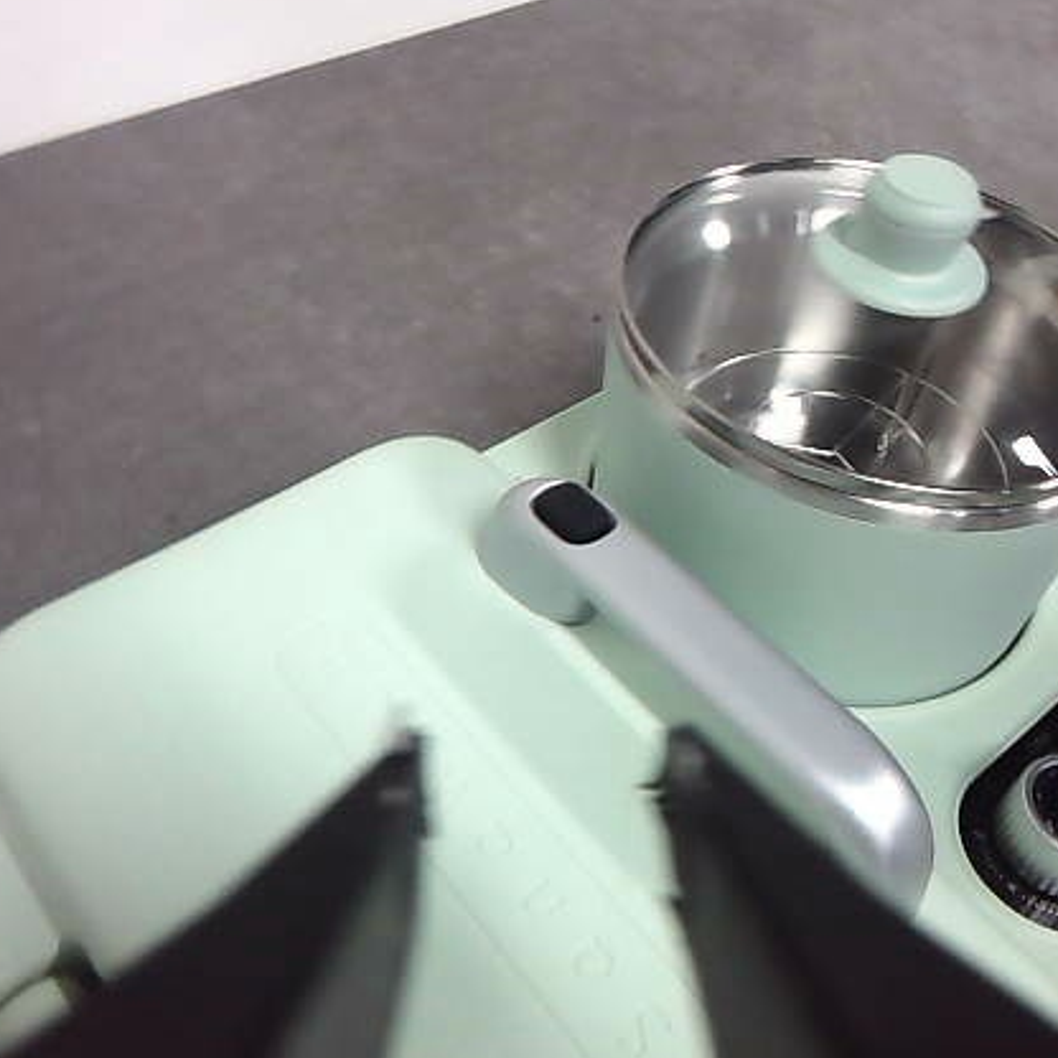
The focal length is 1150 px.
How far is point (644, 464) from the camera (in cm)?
33.0
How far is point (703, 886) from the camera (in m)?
0.098
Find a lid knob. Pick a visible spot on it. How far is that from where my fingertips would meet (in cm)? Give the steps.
Where the fingertips would meet: pixel (557, 767), depth ≈ 12.3 cm
Lid knob: pixel (899, 253), depth ≈ 31.3 cm
Ahead = object depth − fingertip depth = 31.3 − 12.3 = 19.0 cm
Right of the fingertips ≈ 9.4 cm
Down from the fingertips ≈ -9.4 cm
Straight-line distance = √(ahead² + right² + down²) = √(19.0² + 9.4² + (-9.4)²) = 23.2 cm
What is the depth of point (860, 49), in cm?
79.5
